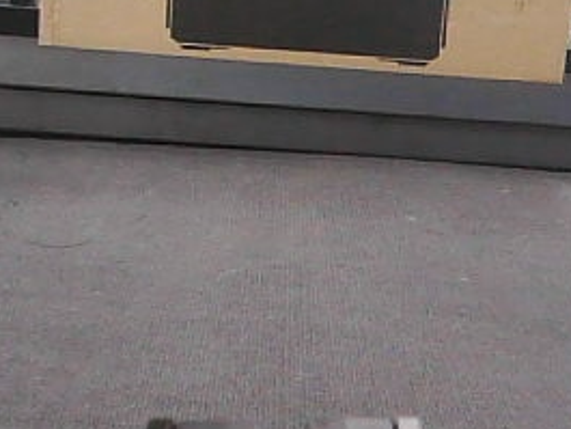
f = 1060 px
depth to the spot at (x=554, y=425) ... 49.2 cm
estimated depth of the spot at (x=134, y=208) ... 74.8 cm
true distance the spot at (x=554, y=425) to the spot at (x=134, y=208) ... 35.7 cm
distance camera to the spot at (x=80, y=143) ... 89.9 cm
measured depth of the spot at (x=408, y=376) ... 52.8 cm
farther item, the spot at (x=328, y=242) vs the spot at (x=531, y=5) ... the spot at (x=531, y=5)
